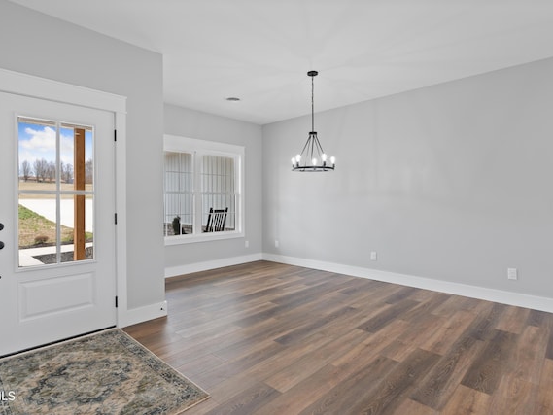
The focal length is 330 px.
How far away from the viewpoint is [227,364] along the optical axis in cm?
257

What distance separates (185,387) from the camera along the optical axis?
2.26 metres

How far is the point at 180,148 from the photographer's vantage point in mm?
5668

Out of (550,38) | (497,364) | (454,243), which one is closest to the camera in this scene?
(497,364)

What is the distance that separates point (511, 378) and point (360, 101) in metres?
4.30

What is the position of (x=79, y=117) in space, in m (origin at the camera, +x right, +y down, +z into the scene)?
(-1.88, -0.86, 3.09)

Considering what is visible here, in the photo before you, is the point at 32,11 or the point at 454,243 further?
the point at 454,243

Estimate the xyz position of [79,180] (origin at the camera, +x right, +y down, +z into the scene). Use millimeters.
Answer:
(-1883, -260, 3095)

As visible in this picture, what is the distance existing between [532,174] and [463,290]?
168 cm

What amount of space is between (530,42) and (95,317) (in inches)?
207

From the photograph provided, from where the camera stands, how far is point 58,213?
9.74ft

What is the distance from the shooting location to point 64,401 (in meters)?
2.08

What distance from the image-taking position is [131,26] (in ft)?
10.2

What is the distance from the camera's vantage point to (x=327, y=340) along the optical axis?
303 cm

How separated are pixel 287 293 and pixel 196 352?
75.4 inches

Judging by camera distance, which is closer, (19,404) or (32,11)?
(19,404)

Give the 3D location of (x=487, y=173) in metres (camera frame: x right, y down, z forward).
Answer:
(2.73, -0.44, 4.22)

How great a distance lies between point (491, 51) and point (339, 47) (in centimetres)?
170

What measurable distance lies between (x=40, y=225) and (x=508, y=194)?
5135mm

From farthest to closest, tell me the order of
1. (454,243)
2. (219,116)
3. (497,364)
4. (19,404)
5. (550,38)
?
1. (219,116)
2. (454,243)
3. (550,38)
4. (497,364)
5. (19,404)

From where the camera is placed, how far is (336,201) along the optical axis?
584 centimetres

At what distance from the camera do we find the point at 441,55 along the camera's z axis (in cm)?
373
